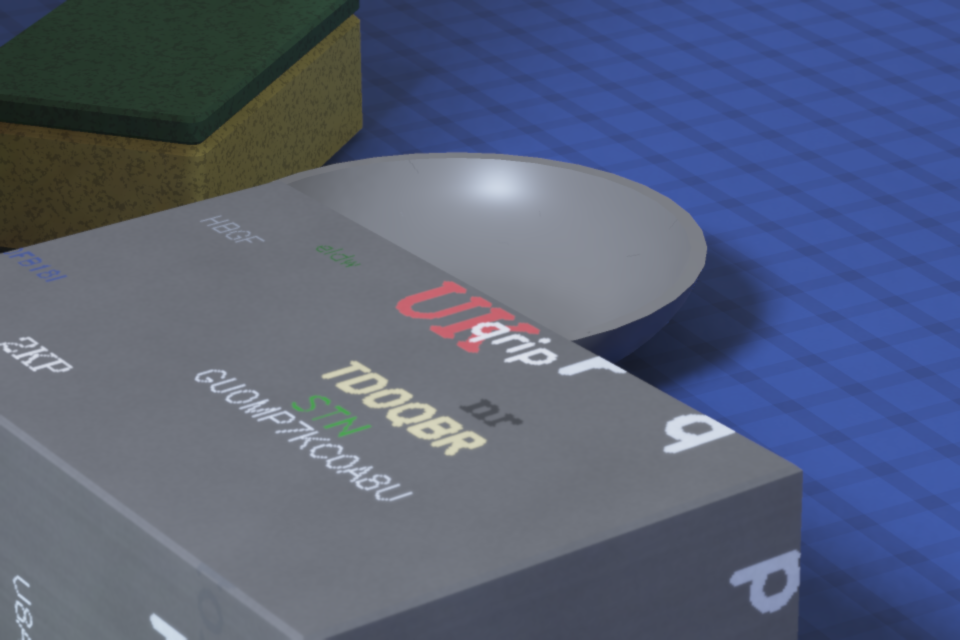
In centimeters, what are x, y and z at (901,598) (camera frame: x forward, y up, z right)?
(54.4, -4.5, 6.8)

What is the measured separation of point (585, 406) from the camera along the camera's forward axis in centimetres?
46.1

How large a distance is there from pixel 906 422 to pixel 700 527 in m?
0.17

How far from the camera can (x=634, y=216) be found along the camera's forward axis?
0.65 metres

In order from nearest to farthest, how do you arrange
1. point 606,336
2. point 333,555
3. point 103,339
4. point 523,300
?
1. point 333,555
2. point 103,339
3. point 606,336
4. point 523,300

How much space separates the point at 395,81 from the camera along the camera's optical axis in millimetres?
768

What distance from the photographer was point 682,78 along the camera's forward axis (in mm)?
768

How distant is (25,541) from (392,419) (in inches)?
2.10

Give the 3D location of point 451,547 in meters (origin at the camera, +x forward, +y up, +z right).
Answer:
(0.424, -0.029, -0.004)

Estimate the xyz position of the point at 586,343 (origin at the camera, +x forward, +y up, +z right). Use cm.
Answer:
(58.7, -0.4, 1.9)

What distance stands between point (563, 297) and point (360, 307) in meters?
0.16

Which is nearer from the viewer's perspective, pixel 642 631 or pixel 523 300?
pixel 642 631

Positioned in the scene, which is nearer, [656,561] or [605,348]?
[656,561]

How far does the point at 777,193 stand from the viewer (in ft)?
2.31

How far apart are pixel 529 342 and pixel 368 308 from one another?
26 millimetres

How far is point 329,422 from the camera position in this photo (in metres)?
0.46

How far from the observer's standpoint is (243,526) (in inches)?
16.91

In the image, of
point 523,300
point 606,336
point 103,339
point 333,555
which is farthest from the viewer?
point 523,300

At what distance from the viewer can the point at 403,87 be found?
764mm

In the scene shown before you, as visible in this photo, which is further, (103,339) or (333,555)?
(103,339)

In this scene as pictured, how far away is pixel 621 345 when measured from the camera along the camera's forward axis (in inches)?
23.43

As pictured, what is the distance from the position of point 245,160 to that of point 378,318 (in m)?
0.19
